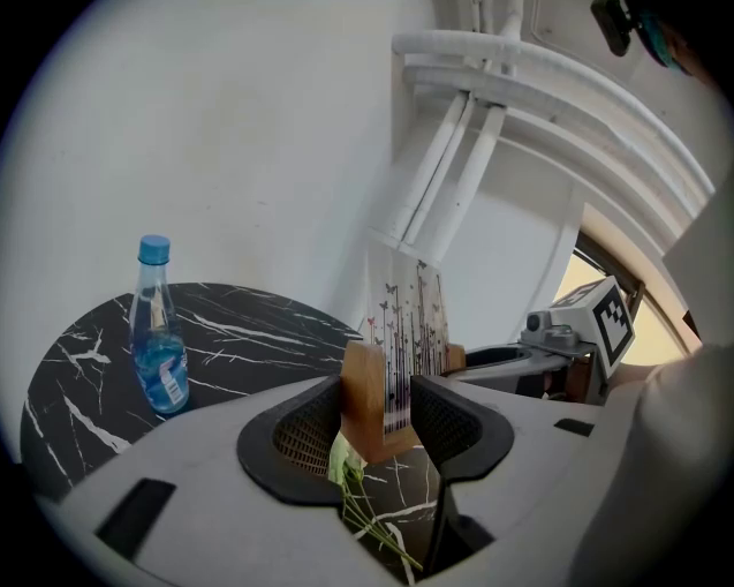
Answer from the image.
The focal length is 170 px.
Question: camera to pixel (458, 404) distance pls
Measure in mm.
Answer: 67mm

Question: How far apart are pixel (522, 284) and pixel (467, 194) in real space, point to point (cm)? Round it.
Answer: 51cm

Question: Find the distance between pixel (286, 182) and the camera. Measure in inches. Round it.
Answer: 19in

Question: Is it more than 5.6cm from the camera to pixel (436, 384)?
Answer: yes

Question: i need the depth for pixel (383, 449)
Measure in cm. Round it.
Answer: 9cm

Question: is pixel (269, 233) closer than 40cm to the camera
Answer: no

